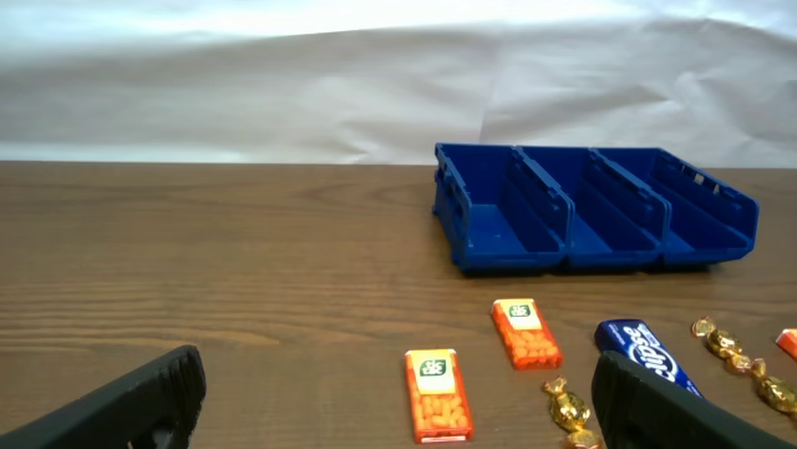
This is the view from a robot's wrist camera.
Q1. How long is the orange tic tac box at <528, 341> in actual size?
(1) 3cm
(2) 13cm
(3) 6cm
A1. (3)

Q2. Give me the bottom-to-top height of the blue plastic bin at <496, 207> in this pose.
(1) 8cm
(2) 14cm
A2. (1)

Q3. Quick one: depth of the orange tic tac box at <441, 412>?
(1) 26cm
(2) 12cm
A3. (1)

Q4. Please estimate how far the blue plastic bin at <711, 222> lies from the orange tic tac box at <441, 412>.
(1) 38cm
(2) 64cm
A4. (1)

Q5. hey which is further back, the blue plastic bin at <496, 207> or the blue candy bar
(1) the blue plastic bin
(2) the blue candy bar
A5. (1)

